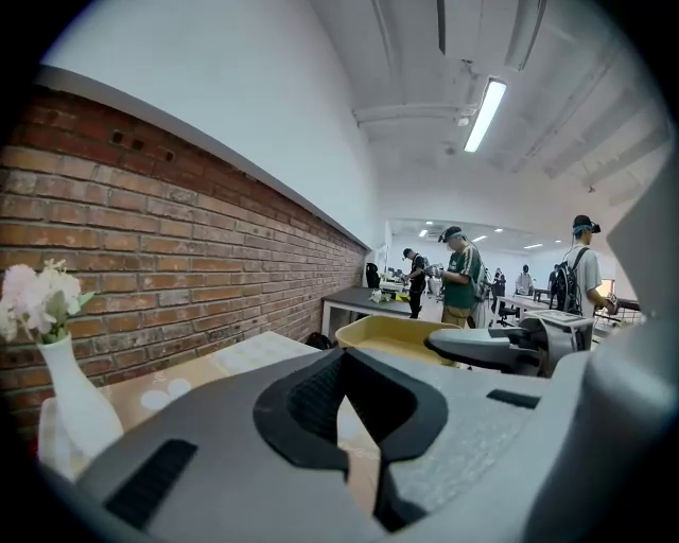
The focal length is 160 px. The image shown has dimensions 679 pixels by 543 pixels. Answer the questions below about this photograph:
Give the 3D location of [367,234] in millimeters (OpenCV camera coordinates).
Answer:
(433, -569, 2500)

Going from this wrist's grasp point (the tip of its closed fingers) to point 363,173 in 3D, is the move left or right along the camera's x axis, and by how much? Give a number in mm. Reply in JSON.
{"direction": "right", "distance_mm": 301}

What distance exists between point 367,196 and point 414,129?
1282mm

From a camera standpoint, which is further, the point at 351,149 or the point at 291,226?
the point at 351,149

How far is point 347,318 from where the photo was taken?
2459 mm

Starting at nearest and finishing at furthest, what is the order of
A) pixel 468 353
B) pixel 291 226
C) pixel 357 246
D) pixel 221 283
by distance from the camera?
pixel 468 353 → pixel 221 283 → pixel 291 226 → pixel 357 246

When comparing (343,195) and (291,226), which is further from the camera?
(343,195)

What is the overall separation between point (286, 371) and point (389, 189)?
11.631ft

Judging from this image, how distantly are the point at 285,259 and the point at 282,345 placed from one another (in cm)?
57.0

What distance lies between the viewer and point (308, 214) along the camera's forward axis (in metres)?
1.157

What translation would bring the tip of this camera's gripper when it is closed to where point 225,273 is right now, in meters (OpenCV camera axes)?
(-0.504, -0.042, 0.497)

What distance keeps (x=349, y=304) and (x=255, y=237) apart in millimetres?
989

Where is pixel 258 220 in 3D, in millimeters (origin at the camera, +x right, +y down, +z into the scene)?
(-418, -258, 746)

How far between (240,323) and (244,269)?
0.268 meters

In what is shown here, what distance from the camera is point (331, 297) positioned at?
1553 millimetres

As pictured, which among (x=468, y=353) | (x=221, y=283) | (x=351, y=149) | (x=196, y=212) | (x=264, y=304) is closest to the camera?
(x=468, y=353)

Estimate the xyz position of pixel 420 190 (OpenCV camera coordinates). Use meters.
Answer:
(1.599, -1.603, 2.813)

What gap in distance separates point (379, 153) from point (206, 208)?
3.019 m

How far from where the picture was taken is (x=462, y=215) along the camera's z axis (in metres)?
2.631

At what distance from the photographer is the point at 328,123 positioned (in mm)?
965

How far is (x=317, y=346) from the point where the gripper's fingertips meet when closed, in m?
1.324

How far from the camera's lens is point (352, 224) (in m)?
1.748

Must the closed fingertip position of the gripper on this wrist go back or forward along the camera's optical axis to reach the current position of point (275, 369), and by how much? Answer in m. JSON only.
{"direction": "back", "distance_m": 0.033}

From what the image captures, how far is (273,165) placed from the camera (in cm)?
60.7

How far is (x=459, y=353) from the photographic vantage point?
115mm

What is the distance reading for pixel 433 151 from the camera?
7.110 ft

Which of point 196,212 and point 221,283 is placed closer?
point 196,212
